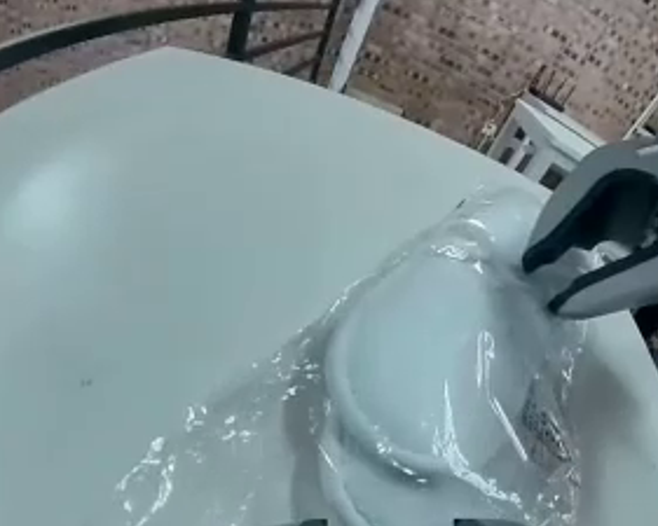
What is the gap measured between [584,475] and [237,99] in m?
0.448

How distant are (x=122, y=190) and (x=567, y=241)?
275mm

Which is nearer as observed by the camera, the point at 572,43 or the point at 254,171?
the point at 254,171

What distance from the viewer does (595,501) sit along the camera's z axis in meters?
0.136

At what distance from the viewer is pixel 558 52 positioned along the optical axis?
1982mm

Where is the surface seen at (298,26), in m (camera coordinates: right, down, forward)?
(-0.248, -1.645, 2.381)

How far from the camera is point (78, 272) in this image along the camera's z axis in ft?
0.538

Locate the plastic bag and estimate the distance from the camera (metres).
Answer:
(218, 443), 0.124 metres

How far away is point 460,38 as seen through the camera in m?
2.137

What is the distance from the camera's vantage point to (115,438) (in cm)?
11.4

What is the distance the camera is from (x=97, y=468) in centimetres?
10.3

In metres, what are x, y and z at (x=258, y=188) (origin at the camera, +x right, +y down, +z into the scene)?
(-0.050, -0.054, 0.262)

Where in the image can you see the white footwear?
(429, 377)

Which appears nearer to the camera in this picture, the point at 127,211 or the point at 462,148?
the point at 127,211

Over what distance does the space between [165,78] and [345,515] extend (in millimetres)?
440

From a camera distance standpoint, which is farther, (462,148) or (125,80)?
(462,148)

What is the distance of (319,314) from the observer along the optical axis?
0.616 ft

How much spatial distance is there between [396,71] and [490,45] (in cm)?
63.9

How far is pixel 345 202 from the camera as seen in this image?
0.923 ft
